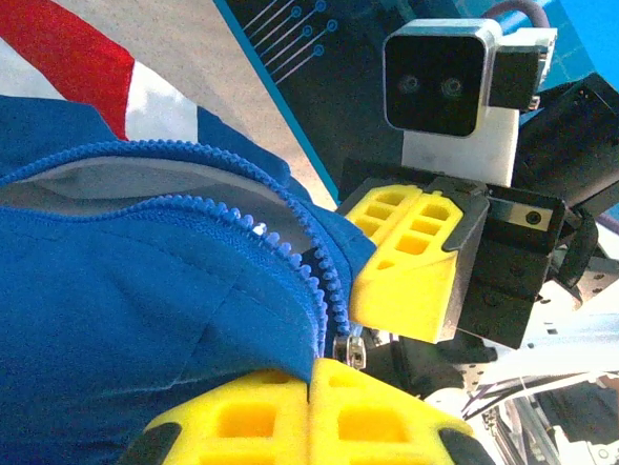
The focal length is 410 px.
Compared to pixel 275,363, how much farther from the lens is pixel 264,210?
Approximately 1.5 inches.
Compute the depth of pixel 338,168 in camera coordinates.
Approximately 28.7 inches.
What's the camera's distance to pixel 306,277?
Approximately 3.6 inches.
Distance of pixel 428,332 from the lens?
Approximately 5.5 inches.
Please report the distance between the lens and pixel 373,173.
Approximately 7.8 inches.
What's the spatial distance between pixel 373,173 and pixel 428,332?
Approximately 3.4 inches.
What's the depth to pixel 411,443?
Approximately 2.4 inches.
